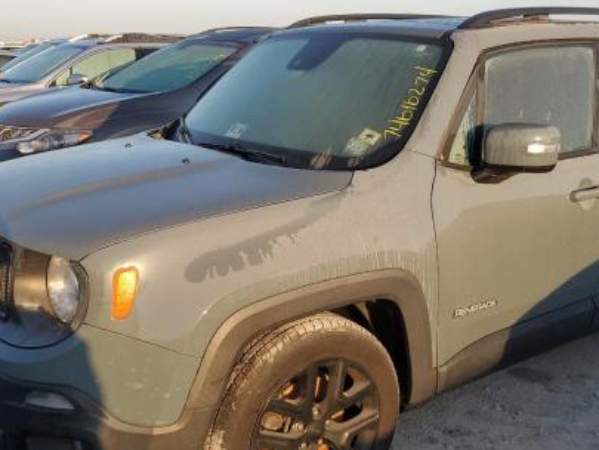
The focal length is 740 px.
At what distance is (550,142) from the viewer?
8.93 ft

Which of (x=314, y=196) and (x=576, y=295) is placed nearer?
(x=314, y=196)

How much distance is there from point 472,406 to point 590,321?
2.29ft

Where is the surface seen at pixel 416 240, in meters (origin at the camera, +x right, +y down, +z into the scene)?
(0.42, 0.06, 2.65)

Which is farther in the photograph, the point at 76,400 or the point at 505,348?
the point at 505,348

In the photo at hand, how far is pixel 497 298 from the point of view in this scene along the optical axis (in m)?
2.99

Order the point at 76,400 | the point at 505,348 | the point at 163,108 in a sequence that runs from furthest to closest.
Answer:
the point at 163,108, the point at 505,348, the point at 76,400

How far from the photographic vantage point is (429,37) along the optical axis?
3.06m

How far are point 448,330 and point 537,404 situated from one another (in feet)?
3.59

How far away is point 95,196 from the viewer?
2.51 meters

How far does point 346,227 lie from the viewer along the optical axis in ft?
8.19

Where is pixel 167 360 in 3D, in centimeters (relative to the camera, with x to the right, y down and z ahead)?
(-39, 40, 216)

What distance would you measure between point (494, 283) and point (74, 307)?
1.64m

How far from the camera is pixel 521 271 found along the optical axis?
3.05 metres

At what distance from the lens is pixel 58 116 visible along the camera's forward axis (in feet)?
21.2

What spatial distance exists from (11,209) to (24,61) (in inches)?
337

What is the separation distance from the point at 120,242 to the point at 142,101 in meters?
4.75

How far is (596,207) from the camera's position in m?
3.28

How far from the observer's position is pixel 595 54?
3390mm

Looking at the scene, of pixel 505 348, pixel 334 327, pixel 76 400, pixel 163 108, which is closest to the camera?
pixel 76 400

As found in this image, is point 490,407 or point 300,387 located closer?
point 300,387

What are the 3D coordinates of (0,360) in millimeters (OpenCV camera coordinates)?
(-897, 407, 2213)

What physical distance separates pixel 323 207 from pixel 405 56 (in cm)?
93
